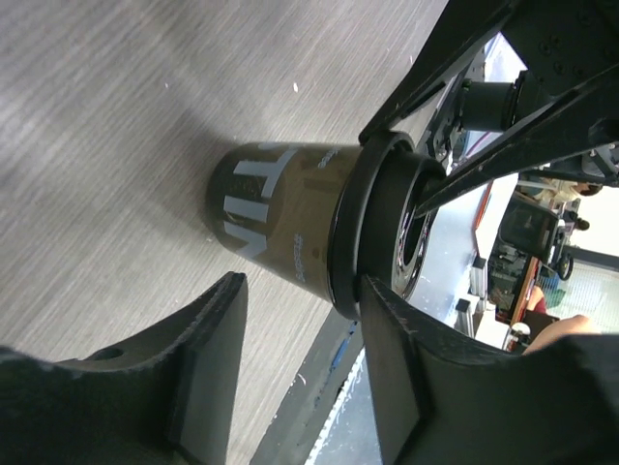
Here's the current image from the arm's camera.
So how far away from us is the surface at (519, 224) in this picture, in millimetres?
roughly 2611 millimetres
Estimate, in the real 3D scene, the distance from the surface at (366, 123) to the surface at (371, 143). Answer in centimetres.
roughly 19.3 centimetres
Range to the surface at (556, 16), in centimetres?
roughly 13.6 centimetres
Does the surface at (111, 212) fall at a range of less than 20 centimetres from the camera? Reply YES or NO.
YES
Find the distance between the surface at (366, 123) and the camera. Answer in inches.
roughly 13.2 inches
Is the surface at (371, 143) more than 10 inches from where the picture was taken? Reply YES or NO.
NO
